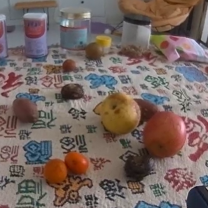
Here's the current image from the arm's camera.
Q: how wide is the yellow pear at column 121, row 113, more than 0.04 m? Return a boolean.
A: True
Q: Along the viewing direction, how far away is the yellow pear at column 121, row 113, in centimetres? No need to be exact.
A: Somewhere near 36 cm.
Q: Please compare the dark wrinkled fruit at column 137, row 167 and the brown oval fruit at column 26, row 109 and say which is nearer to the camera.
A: The dark wrinkled fruit is nearer the lens.
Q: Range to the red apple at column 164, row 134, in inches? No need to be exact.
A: That's 13 in.
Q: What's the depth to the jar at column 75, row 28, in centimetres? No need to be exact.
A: Approximately 61 cm.
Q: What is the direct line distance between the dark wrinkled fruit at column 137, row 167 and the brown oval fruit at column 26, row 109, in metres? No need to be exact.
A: Estimated: 0.20 m.
